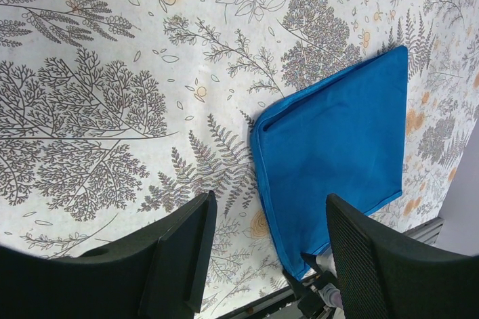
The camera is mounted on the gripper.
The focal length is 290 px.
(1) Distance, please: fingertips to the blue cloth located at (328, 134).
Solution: Approx. 7.4 inches.
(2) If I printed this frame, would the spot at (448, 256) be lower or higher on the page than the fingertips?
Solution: Lower.
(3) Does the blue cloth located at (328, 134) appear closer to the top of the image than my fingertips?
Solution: Yes.
